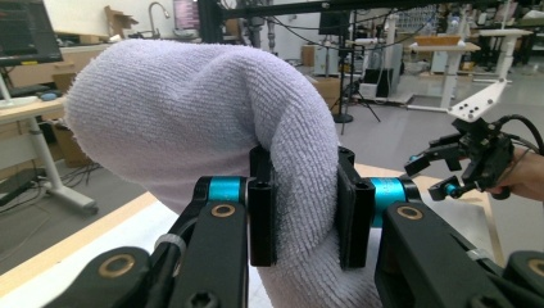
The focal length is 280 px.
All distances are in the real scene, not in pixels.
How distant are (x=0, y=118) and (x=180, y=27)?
2.949m

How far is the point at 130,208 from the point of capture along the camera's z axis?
19.77 inches

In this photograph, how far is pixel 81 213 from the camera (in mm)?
1569

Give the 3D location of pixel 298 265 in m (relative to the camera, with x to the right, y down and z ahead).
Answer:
(0.008, 0.032, 0.081)

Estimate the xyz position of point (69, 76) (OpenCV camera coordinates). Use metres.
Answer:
(-1.566, -0.600, 2.137)

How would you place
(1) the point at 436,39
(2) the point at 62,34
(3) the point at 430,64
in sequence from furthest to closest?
(3) the point at 430,64
(1) the point at 436,39
(2) the point at 62,34

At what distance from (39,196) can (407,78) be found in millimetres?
4538

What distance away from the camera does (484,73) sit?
4111 millimetres

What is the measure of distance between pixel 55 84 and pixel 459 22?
3.884 m

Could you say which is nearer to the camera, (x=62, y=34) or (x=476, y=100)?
(x=476, y=100)

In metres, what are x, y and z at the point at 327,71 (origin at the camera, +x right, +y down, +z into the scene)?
(0.774, -1.153, 3.883)

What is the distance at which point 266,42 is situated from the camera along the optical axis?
12.369ft

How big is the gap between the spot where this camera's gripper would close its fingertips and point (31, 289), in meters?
0.408

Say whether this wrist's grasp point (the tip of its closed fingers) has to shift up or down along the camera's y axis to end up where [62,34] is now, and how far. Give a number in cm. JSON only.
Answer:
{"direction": "up", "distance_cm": 106.3}

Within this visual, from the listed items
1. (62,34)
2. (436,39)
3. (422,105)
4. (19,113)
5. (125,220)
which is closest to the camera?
(125,220)

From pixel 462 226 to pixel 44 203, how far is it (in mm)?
2099

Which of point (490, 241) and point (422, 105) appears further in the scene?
point (422, 105)

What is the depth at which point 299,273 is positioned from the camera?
8.1 cm

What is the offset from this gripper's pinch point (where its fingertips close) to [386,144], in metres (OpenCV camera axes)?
(0.921, -0.085, 2.146)

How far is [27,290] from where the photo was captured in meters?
0.336

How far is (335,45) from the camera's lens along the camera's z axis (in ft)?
11.453

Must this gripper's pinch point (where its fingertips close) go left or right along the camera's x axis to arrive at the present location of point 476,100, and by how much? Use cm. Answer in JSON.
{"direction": "right", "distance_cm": 26.7}

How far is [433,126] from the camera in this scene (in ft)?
8.555

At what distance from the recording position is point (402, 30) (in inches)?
134.97

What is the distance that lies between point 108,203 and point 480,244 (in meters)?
1.787

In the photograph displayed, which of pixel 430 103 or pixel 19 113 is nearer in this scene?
pixel 19 113

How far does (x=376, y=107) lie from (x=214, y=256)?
3.453 meters
